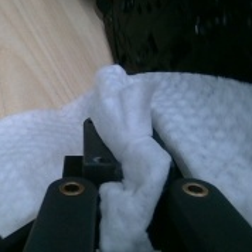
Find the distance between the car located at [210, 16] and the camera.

~10.7 cm

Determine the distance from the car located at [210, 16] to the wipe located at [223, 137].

~4.4 cm

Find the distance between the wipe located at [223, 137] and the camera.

~8.8 cm

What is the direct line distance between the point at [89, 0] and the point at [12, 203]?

~12.5 cm

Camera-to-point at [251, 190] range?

~8.8 cm

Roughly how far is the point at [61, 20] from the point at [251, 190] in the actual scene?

~11.9 cm

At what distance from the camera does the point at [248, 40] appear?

~9.9 cm

